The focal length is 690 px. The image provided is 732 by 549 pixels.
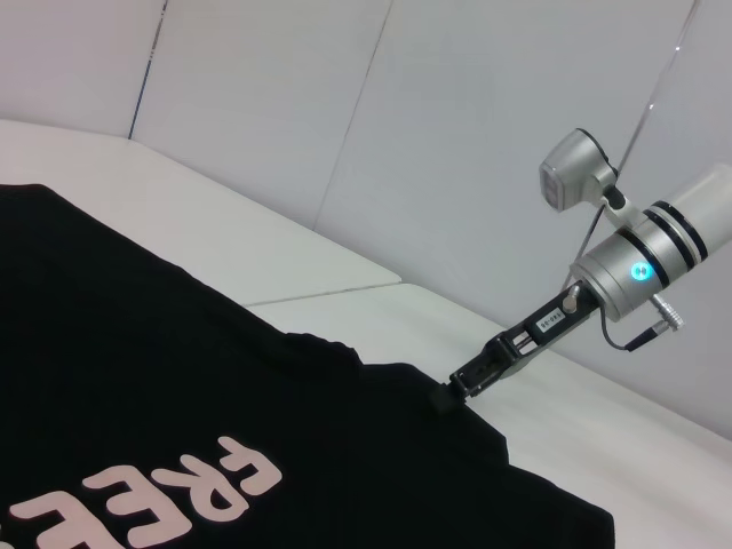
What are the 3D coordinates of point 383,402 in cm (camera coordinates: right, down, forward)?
(1.9, 9.1, 50.8)

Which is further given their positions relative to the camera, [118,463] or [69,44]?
[69,44]

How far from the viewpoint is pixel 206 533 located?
12.74 inches

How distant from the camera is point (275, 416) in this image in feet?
1.45

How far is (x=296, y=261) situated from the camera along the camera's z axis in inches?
31.99

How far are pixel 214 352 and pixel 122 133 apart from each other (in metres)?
0.71

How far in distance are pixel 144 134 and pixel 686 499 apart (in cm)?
90.1

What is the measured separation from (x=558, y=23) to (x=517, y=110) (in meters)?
0.10

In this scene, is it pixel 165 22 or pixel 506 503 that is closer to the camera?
pixel 506 503

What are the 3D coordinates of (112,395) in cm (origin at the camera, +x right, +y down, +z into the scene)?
(-14.0, 6.7, 40.2)

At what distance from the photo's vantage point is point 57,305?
19.14 inches

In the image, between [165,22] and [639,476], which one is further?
[165,22]

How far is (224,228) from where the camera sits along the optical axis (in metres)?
0.83

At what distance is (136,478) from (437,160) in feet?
2.10

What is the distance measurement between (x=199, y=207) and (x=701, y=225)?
1.942 ft

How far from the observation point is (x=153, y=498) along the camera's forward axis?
33.2cm

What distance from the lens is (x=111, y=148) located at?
39.94 inches

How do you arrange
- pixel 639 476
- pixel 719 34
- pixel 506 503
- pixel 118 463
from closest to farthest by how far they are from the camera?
pixel 118 463 < pixel 506 503 < pixel 639 476 < pixel 719 34

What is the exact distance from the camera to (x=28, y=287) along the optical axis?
1.632 feet

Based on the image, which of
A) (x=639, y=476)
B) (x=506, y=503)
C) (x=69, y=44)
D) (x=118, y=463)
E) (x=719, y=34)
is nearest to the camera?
(x=118, y=463)

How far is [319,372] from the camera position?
0.52 m

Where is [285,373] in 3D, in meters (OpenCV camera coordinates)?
(-0.052, 0.069, 0.500)

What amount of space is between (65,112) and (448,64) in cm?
55.1
